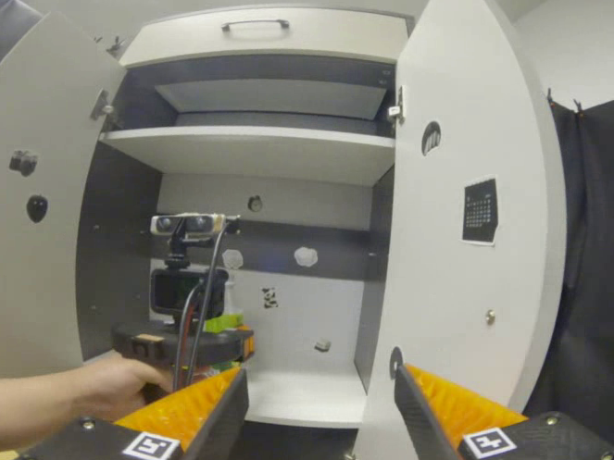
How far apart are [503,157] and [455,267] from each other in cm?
9.1

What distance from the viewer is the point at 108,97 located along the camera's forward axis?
0.366 metres

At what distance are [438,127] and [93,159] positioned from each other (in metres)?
0.488

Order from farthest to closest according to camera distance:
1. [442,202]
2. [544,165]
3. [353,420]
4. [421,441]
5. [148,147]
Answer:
[148,147] → [353,420] → [442,202] → [544,165] → [421,441]

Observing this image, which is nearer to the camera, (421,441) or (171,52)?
(421,441)

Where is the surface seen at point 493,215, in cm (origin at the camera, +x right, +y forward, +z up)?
(10.6, 14.6, 1.1)

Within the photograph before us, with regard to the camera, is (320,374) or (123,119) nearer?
(123,119)

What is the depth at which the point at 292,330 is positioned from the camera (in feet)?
2.071

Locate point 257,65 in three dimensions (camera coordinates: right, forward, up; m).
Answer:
(-0.086, 0.430, 0.319)

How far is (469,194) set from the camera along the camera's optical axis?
178 mm

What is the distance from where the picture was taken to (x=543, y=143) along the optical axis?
0.344ft

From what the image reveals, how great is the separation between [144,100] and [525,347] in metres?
0.673

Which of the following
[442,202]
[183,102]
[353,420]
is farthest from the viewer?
[183,102]

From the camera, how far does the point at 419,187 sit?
27.5 centimetres

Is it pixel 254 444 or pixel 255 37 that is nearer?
pixel 255 37

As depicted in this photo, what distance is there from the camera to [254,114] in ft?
2.151

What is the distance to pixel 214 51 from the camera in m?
0.382

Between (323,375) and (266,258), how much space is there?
0.308 metres

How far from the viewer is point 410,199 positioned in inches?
11.84

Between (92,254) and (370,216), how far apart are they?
1.844 ft

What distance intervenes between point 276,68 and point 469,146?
1.309 feet

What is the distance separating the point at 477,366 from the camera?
132 mm

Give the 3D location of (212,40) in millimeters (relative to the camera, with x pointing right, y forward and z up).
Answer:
(-160, 383, 362)
